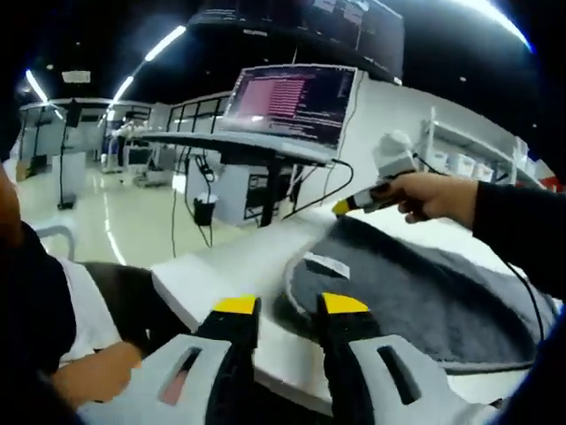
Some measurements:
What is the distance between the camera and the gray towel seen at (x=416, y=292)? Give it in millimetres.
roughly 160 mm
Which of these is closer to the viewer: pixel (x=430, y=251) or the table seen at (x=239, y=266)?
the table seen at (x=239, y=266)
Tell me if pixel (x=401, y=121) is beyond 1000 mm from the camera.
yes
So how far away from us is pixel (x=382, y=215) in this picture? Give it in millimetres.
roughly 588 mm
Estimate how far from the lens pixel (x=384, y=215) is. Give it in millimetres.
roughly 596 mm
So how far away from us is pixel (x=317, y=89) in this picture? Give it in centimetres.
roughly 36.8 cm
